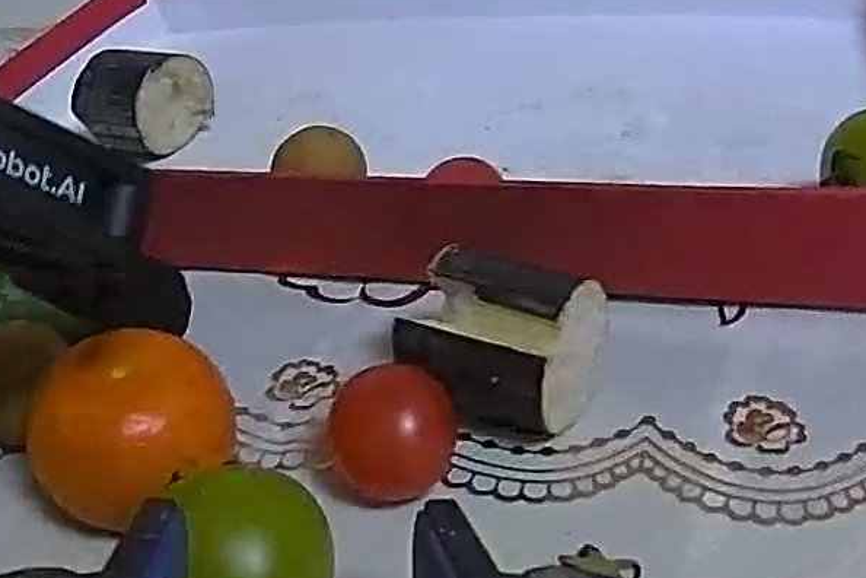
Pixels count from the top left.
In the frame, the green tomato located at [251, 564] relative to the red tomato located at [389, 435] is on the left.
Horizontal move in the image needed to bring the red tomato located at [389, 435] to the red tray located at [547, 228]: right.
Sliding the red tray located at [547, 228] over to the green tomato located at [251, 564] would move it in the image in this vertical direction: down.
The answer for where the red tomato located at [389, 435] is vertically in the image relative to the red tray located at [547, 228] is down.
